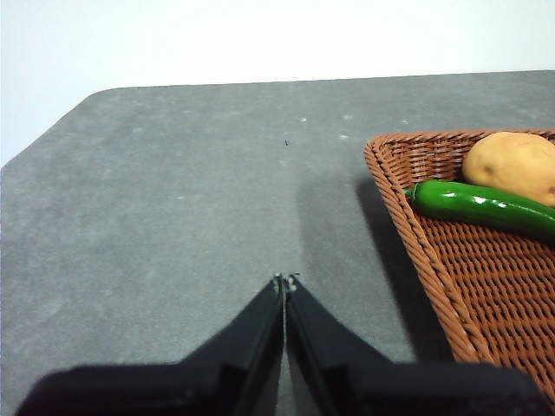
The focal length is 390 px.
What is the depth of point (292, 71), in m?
0.730
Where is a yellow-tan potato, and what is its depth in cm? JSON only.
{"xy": [512, 165], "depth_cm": 31.9}
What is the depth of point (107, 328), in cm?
27.0
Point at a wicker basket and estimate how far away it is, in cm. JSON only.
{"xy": [408, 225], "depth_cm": 24.9}
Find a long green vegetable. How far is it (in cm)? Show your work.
Pixel: (481, 207)
Edges: (477, 224), (486, 188)
Apparent size = sqrt((486 - 477)^2 + (224 - 188)^2) = 37 px
True size: about 3.0 cm
Distance = focal length * true size / apparent size = 390 * 3.0 / 37 = 31.6 cm
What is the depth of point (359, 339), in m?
0.088
